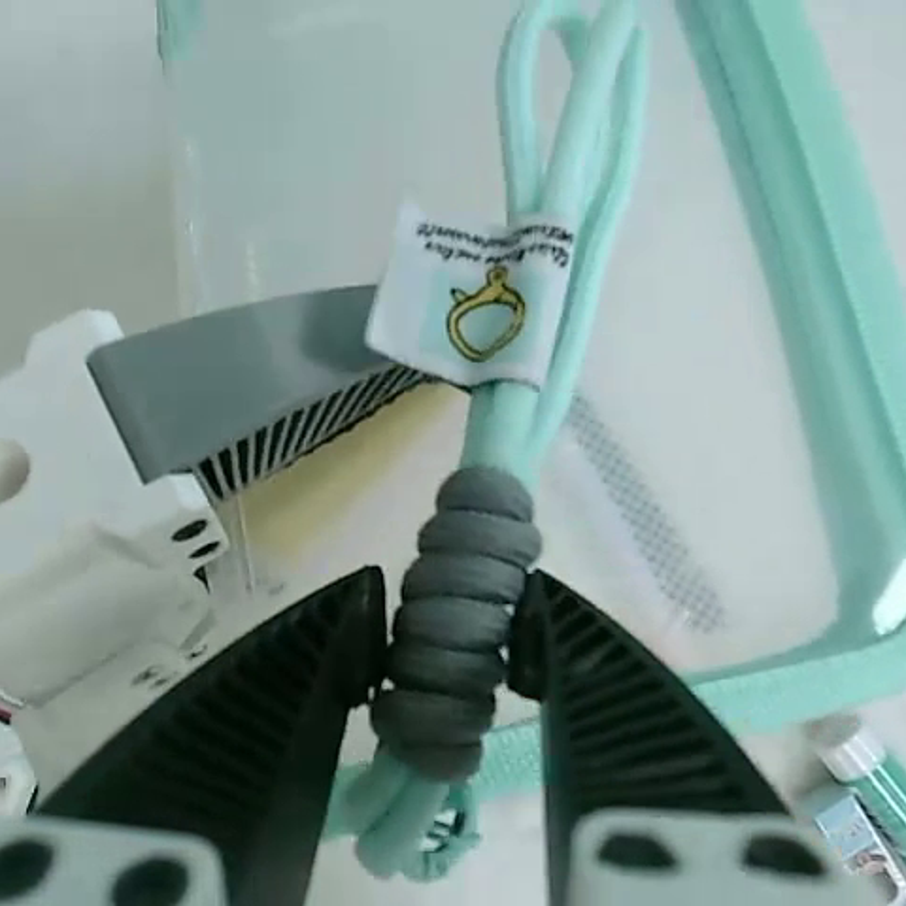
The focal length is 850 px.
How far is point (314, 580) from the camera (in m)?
0.301
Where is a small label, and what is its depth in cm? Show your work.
Location: (470, 297)
Endpoints: (386, 274), (559, 315)
Size in the image = √((559 - 386)² + (315 - 274)²) = 178 px
True size ≈ 3.0 cm
Depth = focal length · true size / size in the image = 850 · 3.0 / 178 = 14.3 cm
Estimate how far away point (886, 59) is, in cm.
32.8
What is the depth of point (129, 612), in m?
0.152
